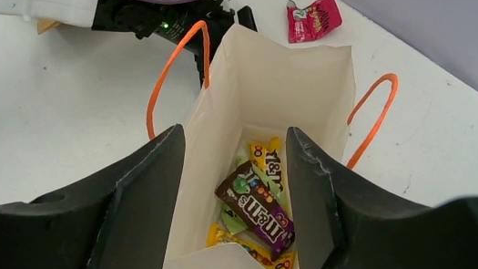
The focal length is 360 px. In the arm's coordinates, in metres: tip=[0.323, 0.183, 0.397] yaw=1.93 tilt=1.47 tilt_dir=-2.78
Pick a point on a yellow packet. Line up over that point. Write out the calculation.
Yellow packet: pixel (280, 268)
Going straight down, the gripper lands at: (241, 267)
Gap right in the picture ≈ 0.050 m
Gap up in the picture ≈ -0.004 m
Picture right, in the arm's axes = (cos(yaw), sin(yaw)) = (cos(1.93), sin(1.93)) = (-0.352, 0.936)
Picture up, in the arm's axes = (-sin(yaw), cos(yaw)) = (-0.936, -0.352)
Move = gap right × picture right + gap up × picture up = 0.050 × (-0.352, 0.936) + (-0.004) × (-0.936, -0.352) = (-0.014, 0.048) m
New position = tip + move = (0.323, 0.183) + (-0.014, 0.048) = (0.309, 0.231) m
Distance to move = √((-0.014)² + 0.048²) = 0.050 m
Already lined up (within 0.02 m)? 0.050 ≥ 0.02, so no
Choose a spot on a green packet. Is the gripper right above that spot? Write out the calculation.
Green packet: pixel (234, 222)
Going straight down, the gripper lands at: (241, 267)
Gap right in the picture ≈ -0.010 m
Gap up in the picture ≈ 0.050 m
Picture right, in the arm's axes = (cos(yaw), sin(yaw)) = (cos(1.93), sin(1.93)) = (-0.352, 0.936)
Picture up, in the arm's axes = (-sin(yaw), cos(yaw)) = (-0.936, -0.352)
Move = gap right × picture right + gap up × picture up = -0.010 × (-0.352, 0.936) + 0.050 × (-0.936, -0.352) = (-0.043, -0.027) m
New position = tip + move = (0.323, 0.183) + (-0.043, -0.027) = (0.280, 0.156) m
Distance to move = √((-0.043)² + (-0.027)²) = 0.051 m
Lined up (within 0.02 m)? 0.051 ≥ 0.02, so no
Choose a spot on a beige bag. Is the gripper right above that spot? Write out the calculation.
Beige bag: pixel (269, 87)
Going straight down, the gripper lands at: (241, 267)
Gap right in the picture ≈ 0.027 m
Gap up in the picture ≈ 0.155 m
Picture right, in the arm's axes = (cos(yaw), sin(yaw)) = (cos(1.93), sin(1.93)) = (-0.352, 0.936)
Picture up, in the arm's axes = (-sin(yaw), cos(yaw)) = (-0.936, -0.352)
Move = gap right × picture right + gap up × picture up = 0.027 × (-0.352, 0.936) + 0.155 × (-0.936, -0.352) = (-0.155, -0.029) m
New position = tip + move = (0.323, 0.183) + (-0.155, -0.029) = (0.168, 0.154) m
Distance to move = √((-0.155)² + (-0.029)²) = 0.158 m
Lined up (within 0.02 m)? 0.158 ≥ 0.02, so no
